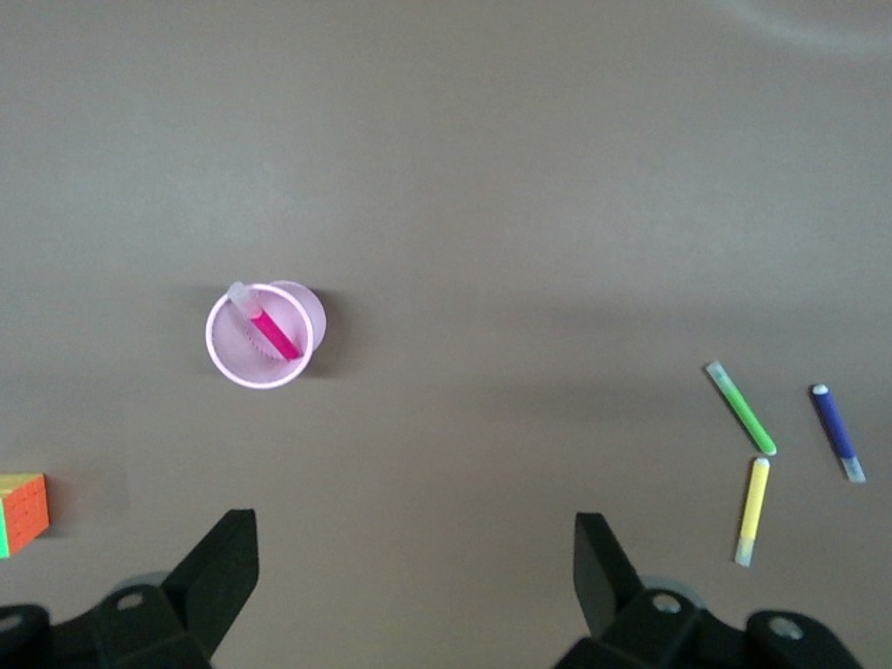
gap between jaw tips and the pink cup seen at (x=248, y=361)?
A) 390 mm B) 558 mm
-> A
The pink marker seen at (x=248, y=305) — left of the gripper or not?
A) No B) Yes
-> B
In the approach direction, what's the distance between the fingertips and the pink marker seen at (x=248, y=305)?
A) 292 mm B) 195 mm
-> A
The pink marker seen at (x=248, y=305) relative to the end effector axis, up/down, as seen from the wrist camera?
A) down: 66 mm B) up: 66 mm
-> B
